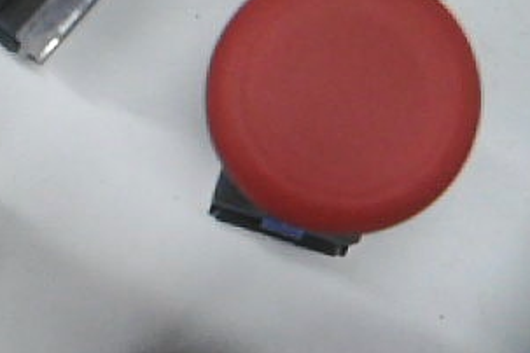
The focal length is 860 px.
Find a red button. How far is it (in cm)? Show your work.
Location: (341, 98)
Opposite edges: (207, 98), (480, 98)
Size in the image = 480 - 207 = 273 px
True size ≈ 3.8 cm
Distance from the camera = focal length · true size / size in the image = 860 · 3.8 / 273 = 12.0 cm
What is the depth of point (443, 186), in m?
0.12
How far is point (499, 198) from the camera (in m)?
0.19
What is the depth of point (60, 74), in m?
0.19
